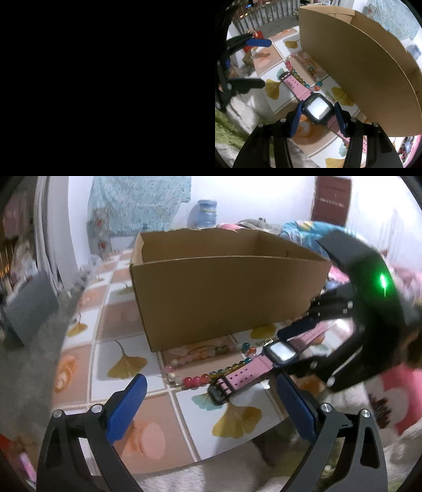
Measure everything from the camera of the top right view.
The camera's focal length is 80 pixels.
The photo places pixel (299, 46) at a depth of 21.5 centimetres.
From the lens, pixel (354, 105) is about 14.9 centimetres away.
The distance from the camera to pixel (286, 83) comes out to 15.3 centimetres.
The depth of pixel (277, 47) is 21.0 centimetres.
